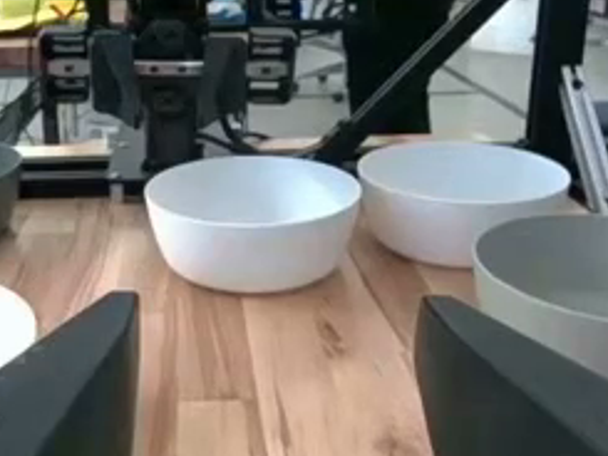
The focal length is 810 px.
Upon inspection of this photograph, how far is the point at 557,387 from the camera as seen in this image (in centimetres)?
8.0

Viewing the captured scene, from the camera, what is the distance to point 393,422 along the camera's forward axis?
1.432 feet

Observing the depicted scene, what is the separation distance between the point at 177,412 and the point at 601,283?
0.304 metres

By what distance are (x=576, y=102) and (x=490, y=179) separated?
151 mm

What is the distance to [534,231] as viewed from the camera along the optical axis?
1.816ft

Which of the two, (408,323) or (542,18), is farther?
(542,18)

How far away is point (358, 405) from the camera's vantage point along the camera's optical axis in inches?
17.72

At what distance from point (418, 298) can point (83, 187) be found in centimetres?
36.5

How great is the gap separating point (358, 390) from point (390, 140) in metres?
0.455

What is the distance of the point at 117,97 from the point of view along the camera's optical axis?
62.8 cm

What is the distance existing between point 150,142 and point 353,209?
27.1 cm

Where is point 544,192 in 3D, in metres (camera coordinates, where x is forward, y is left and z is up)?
(0.651, -0.186, 0.029)

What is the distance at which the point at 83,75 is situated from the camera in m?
0.638

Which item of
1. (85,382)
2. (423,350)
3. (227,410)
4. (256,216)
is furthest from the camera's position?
(256,216)

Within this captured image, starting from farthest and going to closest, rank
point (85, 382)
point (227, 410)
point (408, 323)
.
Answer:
point (408, 323), point (227, 410), point (85, 382)

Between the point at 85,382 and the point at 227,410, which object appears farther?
the point at 227,410

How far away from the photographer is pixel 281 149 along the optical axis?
0.811 metres

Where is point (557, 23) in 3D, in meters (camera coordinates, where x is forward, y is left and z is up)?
(0.775, -0.235, 0.193)

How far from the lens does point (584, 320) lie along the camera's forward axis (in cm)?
42.4

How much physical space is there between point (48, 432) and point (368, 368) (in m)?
0.429

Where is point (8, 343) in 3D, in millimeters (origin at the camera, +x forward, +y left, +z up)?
(411, 155, -61)

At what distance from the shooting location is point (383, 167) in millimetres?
691

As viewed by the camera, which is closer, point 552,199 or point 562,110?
point 552,199
